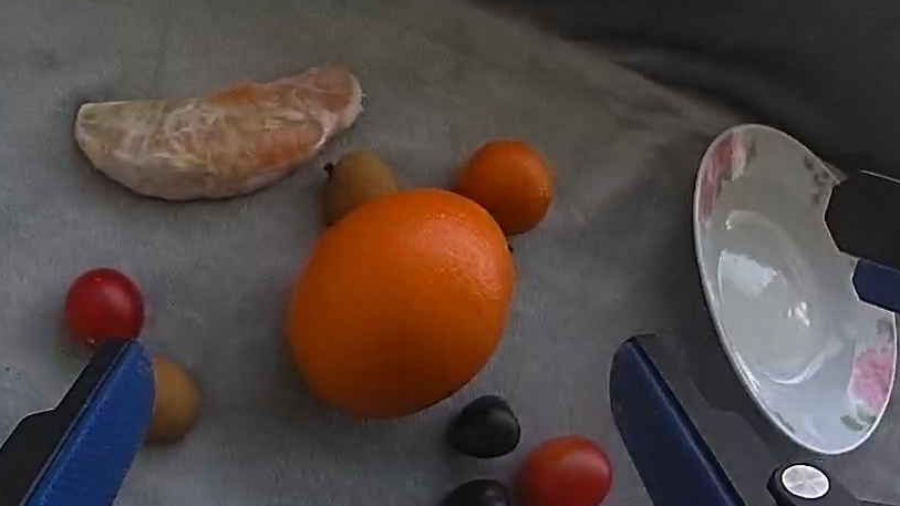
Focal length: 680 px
> If the red tomato at (566, 476) were tagged 'small' and the big orange at (400, 296) tagged 'large', would the tags be wrong?
no
> Numbering the items starting from the image's right edge, which gets number 1, the big orange at (400, 296) or the red tomato at (566, 476)?
the red tomato
> Loading items starting from the right side of the image, is the brown fruit at (178, 395) loaded after or before the big orange at (400, 296)?
after
> Swinging the camera to the left, is the brown fruit at (178, 395) lost from view later or earlier than the middle of the current shot?
later
> Would a line sliding down from the top of the photo reach the brown fruit at (178, 395) before the red tomato at (566, 476)?
yes
